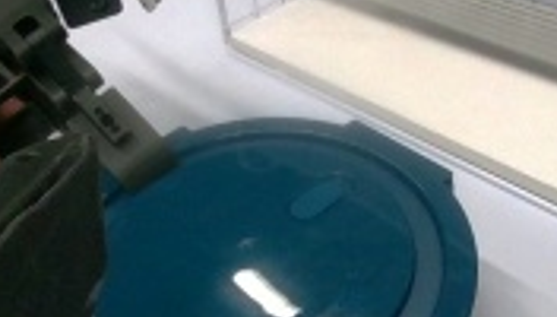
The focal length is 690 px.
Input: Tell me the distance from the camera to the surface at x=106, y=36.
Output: 19.8 in, roughly.
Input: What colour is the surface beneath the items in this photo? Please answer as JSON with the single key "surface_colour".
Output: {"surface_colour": "white"}
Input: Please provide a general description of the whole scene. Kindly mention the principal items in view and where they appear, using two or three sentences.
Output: A large, round, glossy blue object resembling a lid occupies the lower centre of the photo, with a bright reflection on its surface. Dark grey mechanical gripper parts extend in from the left edge. A cream-coloured panel with a pale rim lies at the upper right, and the background surface is white.
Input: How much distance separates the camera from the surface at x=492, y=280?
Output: Around 11.6 in.
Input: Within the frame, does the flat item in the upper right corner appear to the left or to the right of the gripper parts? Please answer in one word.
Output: Right
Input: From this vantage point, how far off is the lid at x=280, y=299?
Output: Around 8.3 in.
